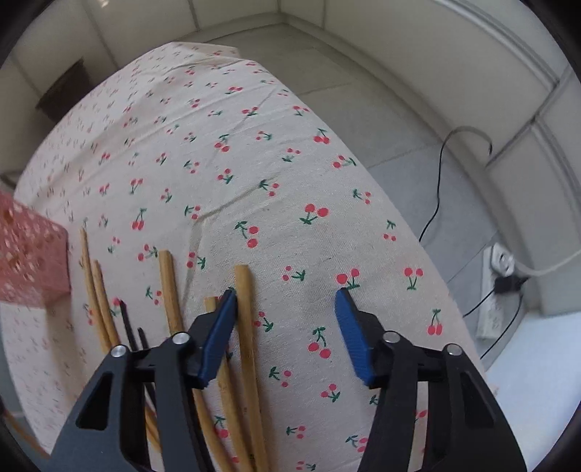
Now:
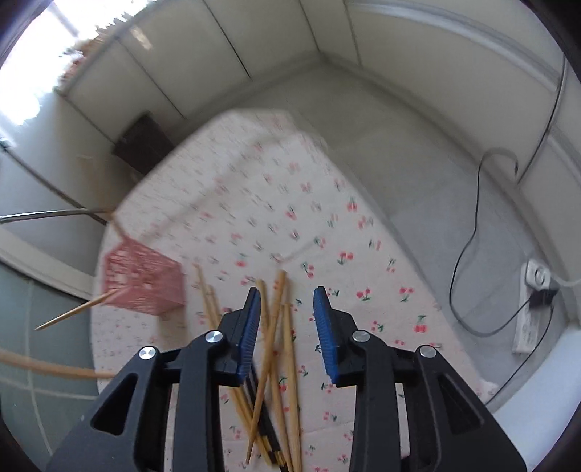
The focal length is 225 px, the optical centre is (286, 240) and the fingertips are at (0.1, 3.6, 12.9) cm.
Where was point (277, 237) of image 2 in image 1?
[198, 179]
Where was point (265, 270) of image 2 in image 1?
[176, 234]
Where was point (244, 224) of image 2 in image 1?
[151, 164]
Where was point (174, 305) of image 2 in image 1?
[60, 294]
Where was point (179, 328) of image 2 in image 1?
[69, 328]
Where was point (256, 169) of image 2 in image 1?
[182, 94]
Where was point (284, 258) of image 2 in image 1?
[207, 213]
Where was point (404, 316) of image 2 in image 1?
[411, 310]
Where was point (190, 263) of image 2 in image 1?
[78, 228]
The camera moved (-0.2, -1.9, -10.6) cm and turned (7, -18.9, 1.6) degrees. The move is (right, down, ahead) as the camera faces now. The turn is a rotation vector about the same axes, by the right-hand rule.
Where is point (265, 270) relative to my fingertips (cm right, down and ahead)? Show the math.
In image 1: (176, 234)
Lens distortion: small
Corrected for the turn = (176, 234) rotated by (-7, 18.9, -1.6) degrees = (258, 263)
Shift in x = 258 - 265 = -7 px, too small to triangulate
Depth: about 26.0 cm
Right of the camera = (x - centre x) * depth / focal length = (265 - 286) * 26.0 / 225 = -2.4 cm
Down from the camera = (y - centre y) * depth / focal length = (270 - 240) * 26.0 / 225 = 3.5 cm
Offset = (right, down, depth) - fingertips = (-2.4, 3.5, 26.0) - (0.1, 3.6, 12.9) = (-2.5, -0.1, 13.1) cm
Between the fingers? no
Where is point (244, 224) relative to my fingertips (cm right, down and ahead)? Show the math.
In image 1: (151, 164)
Lens distortion: too large to triangulate
Depth: about 29.9 cm
Right of the camera = (x - centre x) * depth / focal length = (244 - 286) * 29.9 / 225 = -5.6 cm
Down from the camera = (y - centre y) * depth / focal length = (224 - 240) * 29.9 / 225 = -2.1 cm
Offset = (right, down, depth) - fingertips = (-5.6, -2.1, 29.9) - (0.1, 3.6, 12.9) = (-5.7, -5.7, 17.0) cm
Between the fingers? no
